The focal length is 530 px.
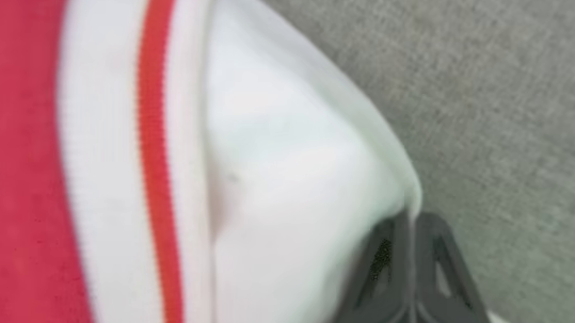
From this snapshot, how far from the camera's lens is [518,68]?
97 millimetres

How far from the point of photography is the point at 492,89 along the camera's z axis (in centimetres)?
9.7

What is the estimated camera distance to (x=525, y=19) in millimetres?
98

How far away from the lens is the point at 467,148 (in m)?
0.097

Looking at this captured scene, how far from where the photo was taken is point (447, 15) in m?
0.099

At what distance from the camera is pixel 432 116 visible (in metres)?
0.097
